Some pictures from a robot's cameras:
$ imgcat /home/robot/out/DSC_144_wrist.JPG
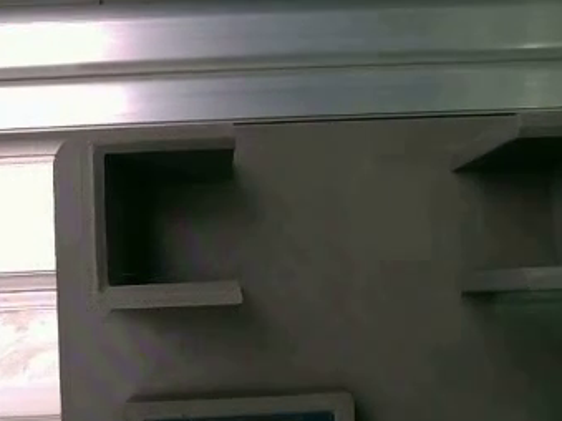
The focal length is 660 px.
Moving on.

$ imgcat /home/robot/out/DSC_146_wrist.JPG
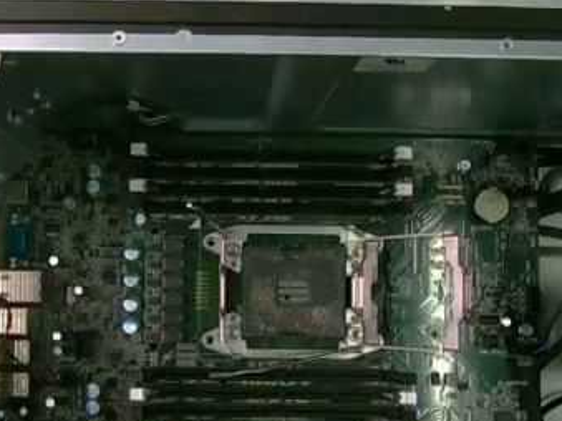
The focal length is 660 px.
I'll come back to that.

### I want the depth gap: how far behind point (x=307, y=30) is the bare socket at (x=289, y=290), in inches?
~5 inches

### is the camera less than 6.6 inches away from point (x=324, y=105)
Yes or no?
no

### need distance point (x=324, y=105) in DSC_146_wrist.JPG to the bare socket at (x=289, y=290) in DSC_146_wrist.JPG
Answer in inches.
~4 inches

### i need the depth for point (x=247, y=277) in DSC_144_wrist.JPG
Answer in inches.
~7 inches

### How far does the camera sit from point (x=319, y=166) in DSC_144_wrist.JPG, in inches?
~7 inches

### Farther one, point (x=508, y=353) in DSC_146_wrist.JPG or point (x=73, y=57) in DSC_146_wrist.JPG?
point (x=508, y=353) in DSC_146_wrist.JPG

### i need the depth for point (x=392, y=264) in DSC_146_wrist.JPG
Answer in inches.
~15 inches

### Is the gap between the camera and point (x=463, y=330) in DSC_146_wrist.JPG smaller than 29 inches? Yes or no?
yes

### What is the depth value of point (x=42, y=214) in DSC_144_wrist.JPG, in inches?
~7 inches

